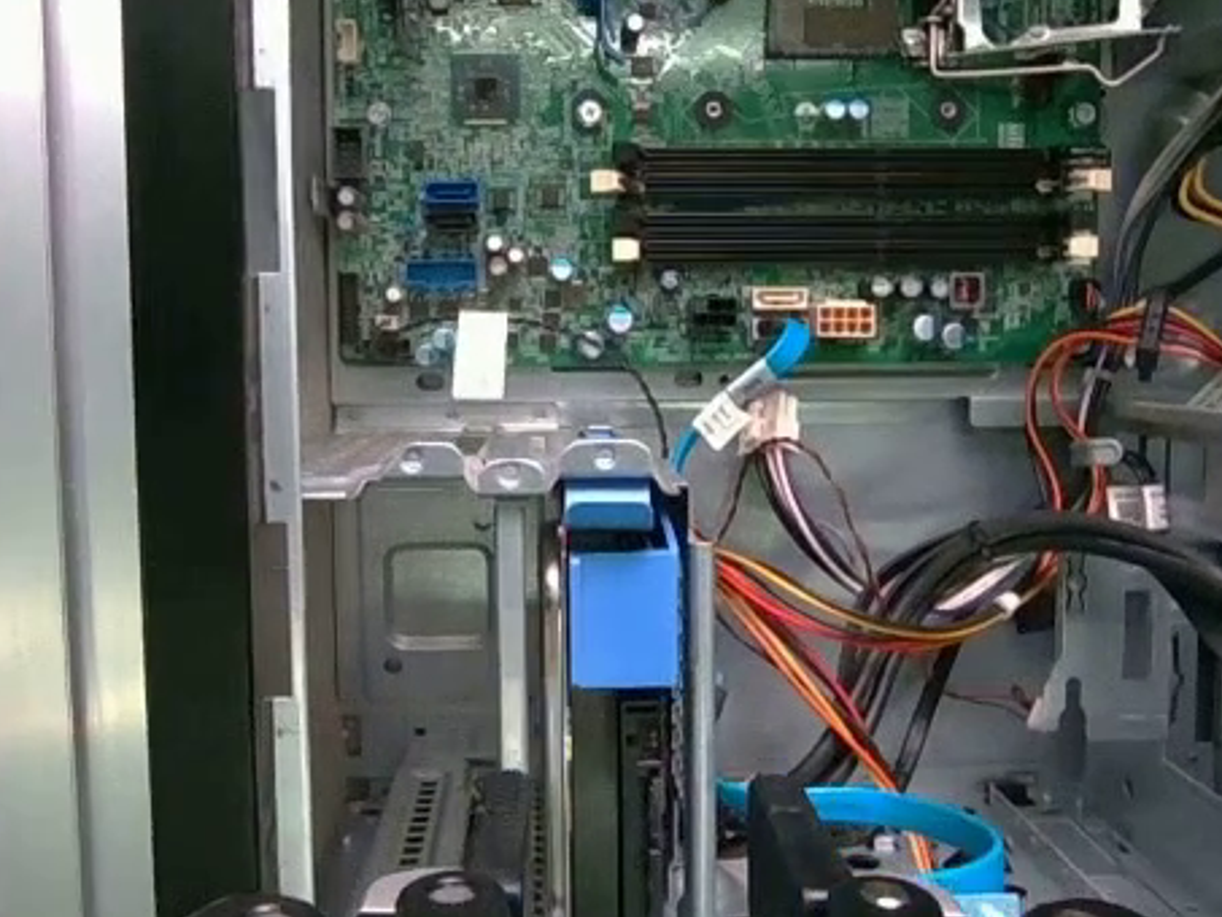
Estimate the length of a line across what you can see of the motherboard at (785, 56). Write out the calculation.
True span: about 23.0 cm
Opposite edges: (333, 56), (1069, 56)
Span in the image = 1069 - 333 = 736 px
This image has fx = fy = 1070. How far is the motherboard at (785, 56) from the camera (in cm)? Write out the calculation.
Depth = focal length * true span / span in the image = 1070 * 23.0 / 736 = 33.4 cm
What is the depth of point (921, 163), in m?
0.34
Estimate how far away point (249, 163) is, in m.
0.19
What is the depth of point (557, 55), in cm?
33.7
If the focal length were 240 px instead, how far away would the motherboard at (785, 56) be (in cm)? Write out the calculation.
Depth = focal length * true span / span in the image = 240 * 23.0 / 736 = 7.5 cm
